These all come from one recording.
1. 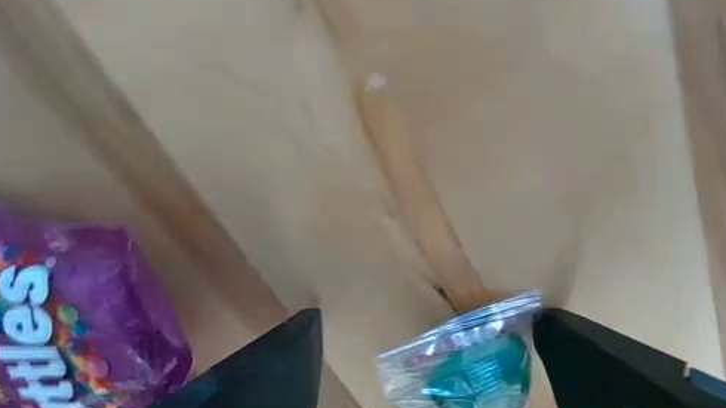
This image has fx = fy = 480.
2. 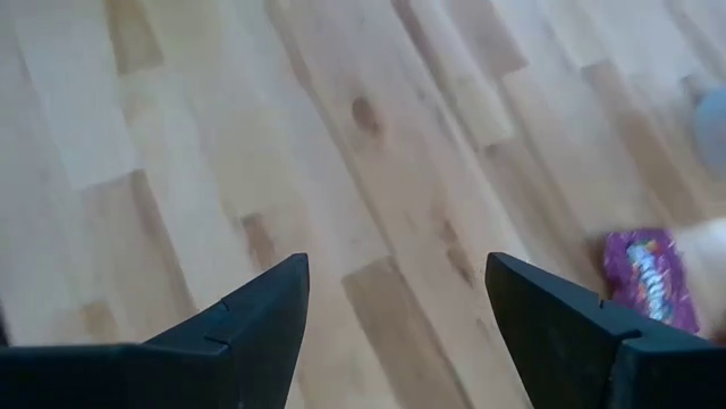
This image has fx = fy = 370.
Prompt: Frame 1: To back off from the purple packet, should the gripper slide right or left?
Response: right

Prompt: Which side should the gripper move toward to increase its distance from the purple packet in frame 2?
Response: left

